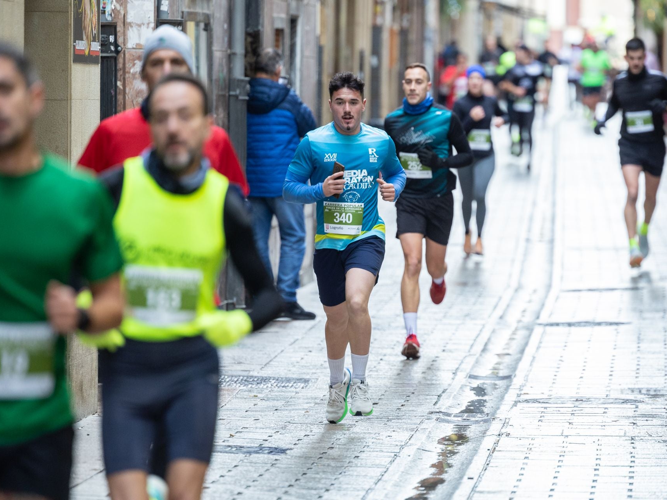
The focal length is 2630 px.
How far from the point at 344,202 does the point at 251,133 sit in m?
7.93

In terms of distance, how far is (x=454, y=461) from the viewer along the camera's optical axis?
13.6m

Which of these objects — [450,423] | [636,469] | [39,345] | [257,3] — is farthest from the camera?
[257,3]

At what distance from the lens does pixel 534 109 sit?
158 ft

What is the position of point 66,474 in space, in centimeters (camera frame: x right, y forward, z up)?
(-71, 698, -60)

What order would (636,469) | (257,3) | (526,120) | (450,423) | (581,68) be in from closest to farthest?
1. (636,469)
2. (450,423)
3. (257,3)
4. (526,120)
5. (581,68)

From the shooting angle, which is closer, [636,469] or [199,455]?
[199,455]

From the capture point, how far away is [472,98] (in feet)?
97.2

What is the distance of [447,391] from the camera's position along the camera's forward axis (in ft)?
55.4

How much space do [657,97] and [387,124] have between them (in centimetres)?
673

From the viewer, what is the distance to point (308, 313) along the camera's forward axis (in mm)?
22796

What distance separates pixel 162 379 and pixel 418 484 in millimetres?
4959

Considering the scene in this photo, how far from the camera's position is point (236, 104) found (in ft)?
72.1

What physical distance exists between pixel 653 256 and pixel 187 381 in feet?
70.9

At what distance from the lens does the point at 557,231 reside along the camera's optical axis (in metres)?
33.7

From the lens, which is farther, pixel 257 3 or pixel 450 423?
pixel 257 3

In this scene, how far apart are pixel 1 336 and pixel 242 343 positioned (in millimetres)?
13632

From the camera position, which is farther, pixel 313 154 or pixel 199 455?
pixel 313 154

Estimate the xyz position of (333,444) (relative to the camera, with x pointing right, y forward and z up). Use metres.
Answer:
(0.00, 13.98, -1.03)

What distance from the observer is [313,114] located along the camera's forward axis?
91.6 feet

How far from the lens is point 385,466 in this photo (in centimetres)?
1306

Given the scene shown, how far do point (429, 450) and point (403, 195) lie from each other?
6.24 metres

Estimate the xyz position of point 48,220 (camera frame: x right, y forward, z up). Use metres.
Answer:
(-0.73, 6.68, 0.07)
